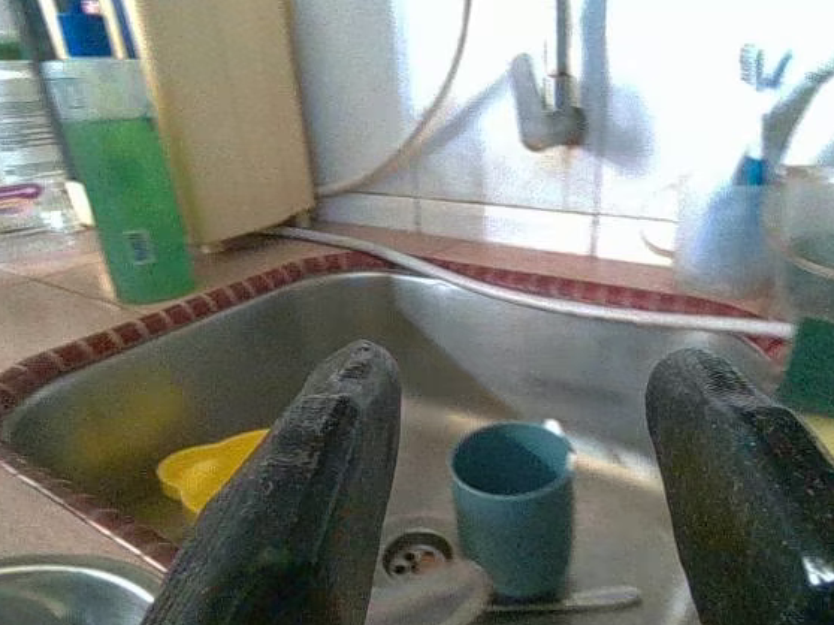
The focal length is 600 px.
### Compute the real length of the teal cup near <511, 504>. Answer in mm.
115 millimeters.

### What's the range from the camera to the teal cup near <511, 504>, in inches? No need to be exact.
14 inches.

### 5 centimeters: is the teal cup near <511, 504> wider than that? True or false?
True.

